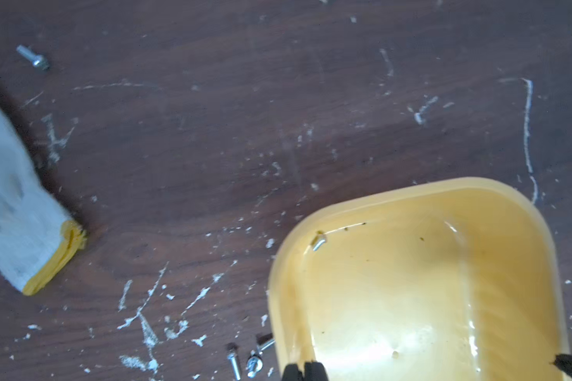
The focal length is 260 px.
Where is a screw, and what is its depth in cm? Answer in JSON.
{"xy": [230, 352], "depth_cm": 21.5}
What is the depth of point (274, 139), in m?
0.208
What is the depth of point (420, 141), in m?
0.207
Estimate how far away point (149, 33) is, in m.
0.205
